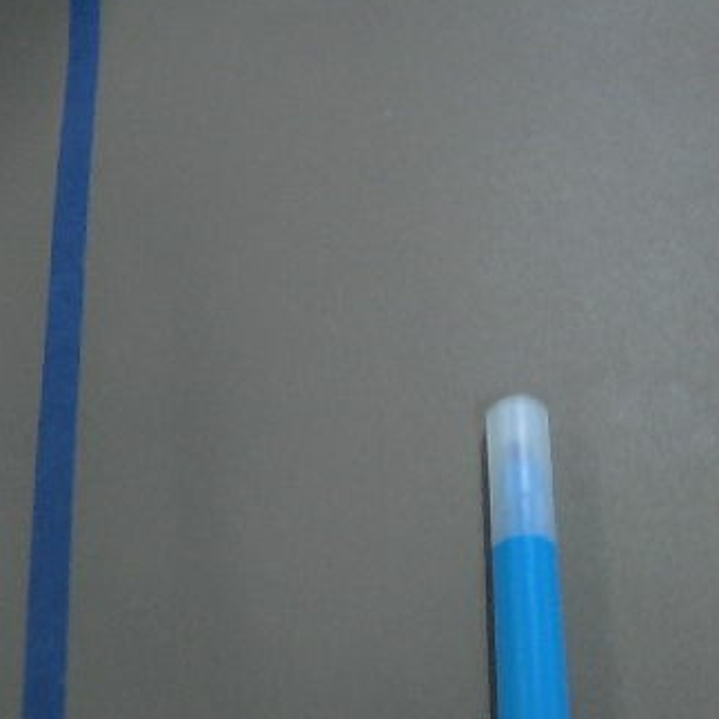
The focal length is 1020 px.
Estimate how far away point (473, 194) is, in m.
0.297
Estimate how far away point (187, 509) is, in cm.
25.5
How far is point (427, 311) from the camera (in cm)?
27.9
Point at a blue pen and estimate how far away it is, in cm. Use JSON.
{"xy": [529, 655], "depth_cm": 22.4}
